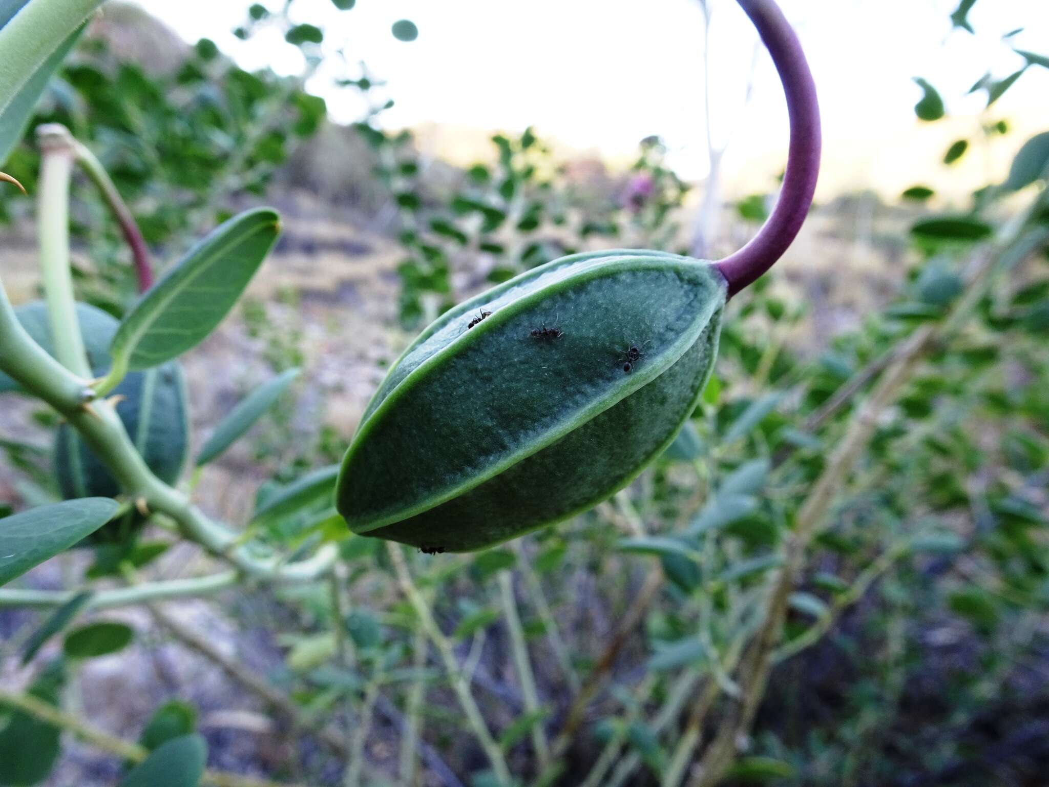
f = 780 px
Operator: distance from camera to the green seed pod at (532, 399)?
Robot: The distance between the lens and the green seed pod at (532, 399) is 7.8cm.
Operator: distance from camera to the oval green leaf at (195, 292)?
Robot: The distance between the lens and the oval green leaf at (195, 292) is 9.8cm.
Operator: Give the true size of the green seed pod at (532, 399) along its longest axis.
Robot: Lengthwise, the green seed pod at (532, 399) comes in at around 4.6cm.
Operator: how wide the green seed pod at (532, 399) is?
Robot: The green seed pod at (532, 399) measures 2.4cm across.
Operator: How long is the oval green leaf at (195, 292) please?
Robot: Taking its longest dimension, the oval green leaf at (195, 292) measures about 3.0cm.
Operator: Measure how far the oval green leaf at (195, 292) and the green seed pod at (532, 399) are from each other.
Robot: The distance separating the oval green leaf at (195, 292) and the green seed pod at (532, 399) is roughly 4.8cm.
